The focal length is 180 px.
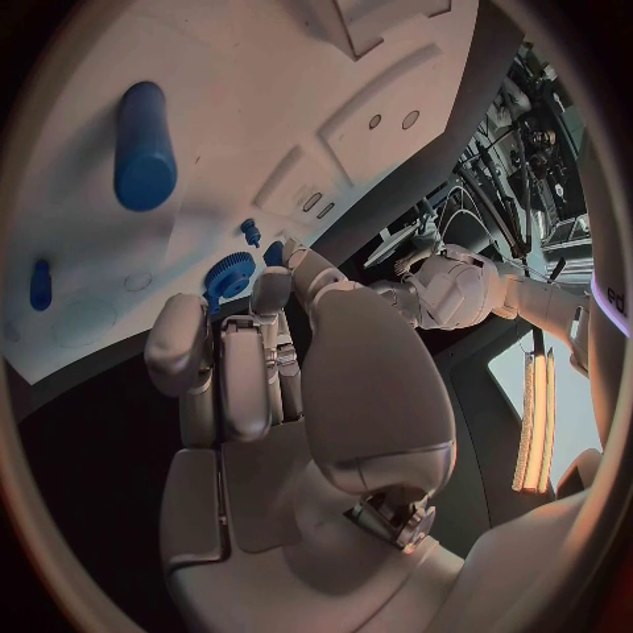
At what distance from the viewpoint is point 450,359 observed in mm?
2138

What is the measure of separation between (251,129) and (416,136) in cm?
18.7

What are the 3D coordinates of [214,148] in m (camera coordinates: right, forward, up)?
(-0.050, 0.068, 0.069)

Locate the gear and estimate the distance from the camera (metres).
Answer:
[228,277], 0.174 metres

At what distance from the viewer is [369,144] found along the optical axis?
126 mm

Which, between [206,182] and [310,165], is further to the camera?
[310,165]

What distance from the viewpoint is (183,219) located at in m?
0.091

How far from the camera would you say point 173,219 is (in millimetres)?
83

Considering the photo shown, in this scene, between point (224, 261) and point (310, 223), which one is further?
point (310, 223)

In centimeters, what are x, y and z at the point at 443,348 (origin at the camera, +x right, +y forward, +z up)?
(216.9, 242.7, -42.9)

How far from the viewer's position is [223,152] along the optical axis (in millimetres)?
74

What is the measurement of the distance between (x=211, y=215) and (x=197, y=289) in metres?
0.091

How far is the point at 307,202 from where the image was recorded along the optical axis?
16.1 cm

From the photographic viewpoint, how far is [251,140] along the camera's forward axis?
78mm

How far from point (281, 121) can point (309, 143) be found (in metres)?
0.031

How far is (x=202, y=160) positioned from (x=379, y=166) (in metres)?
0.186

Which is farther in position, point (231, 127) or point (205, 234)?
point (205, 234)

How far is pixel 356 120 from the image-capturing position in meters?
0.095
